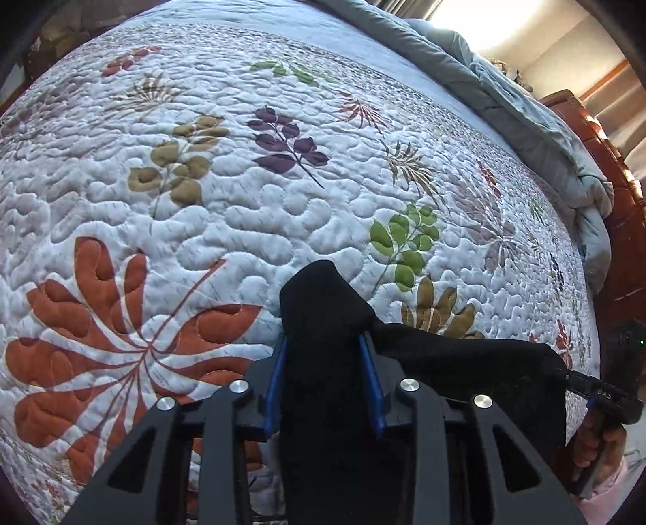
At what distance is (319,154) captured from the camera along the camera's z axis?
0.651 feet

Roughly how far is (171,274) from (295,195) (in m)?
0.10

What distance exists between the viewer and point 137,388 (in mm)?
83

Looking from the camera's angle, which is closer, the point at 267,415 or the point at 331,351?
the point at 267,415

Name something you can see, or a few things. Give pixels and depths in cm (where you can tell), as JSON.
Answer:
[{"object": "black pants", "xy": [465, 364], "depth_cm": 14.7}, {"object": "floral quilt", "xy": [242, 210], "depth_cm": 14.6}, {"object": "grey-blue duvet", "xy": [526, 105]}, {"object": "red-brown wooden headboard", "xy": [623, 226]}]

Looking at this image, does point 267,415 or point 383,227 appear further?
point 383,227

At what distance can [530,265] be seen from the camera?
0.993ft

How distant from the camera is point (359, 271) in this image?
0.547 ft

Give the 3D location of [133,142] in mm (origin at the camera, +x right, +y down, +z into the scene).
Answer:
(-141, -92, 130)

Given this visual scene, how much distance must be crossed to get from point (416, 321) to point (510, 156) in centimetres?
71.1

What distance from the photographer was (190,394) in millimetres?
95

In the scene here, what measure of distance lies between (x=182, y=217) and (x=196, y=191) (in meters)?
0.02

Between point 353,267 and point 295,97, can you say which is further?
point 295,97

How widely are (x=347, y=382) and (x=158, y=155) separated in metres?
0.18

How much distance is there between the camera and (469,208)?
0.27 m

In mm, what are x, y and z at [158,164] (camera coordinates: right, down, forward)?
(-111, -68, 132)

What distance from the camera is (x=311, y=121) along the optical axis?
216mm

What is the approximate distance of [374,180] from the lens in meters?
0.21
